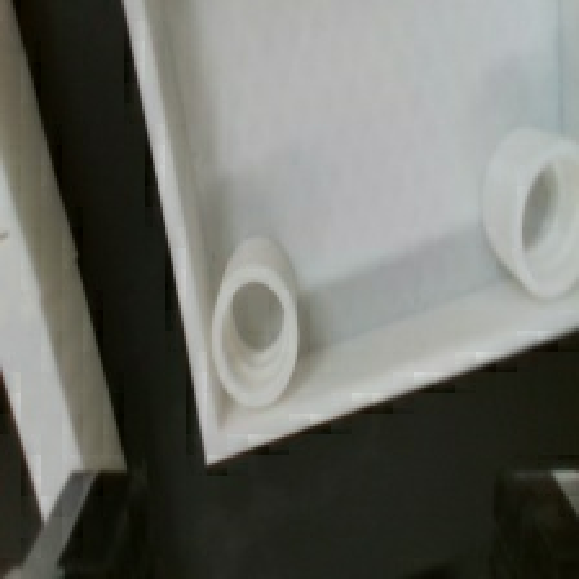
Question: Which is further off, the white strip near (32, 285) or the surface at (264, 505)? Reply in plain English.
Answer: That's the surface at (264, 505).

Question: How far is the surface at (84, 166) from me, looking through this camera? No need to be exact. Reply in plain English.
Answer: Roughly 17 centimeters from the viewpoint.

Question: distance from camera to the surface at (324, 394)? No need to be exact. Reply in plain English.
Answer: That's 16 centimeters.

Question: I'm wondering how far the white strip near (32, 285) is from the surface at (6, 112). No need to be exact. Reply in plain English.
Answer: approx 4 centimeters

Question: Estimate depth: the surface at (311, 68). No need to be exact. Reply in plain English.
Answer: The camera is 16 centimeters from the surface at (311, 68).

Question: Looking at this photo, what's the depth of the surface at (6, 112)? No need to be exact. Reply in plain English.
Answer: The camera is 15 centimeters from the surface at (6, 112).

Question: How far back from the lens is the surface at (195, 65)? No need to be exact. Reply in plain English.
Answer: I'd say 16 centimeters.

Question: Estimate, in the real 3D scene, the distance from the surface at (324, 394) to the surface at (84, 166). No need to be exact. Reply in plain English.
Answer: I get 11 centimeters.

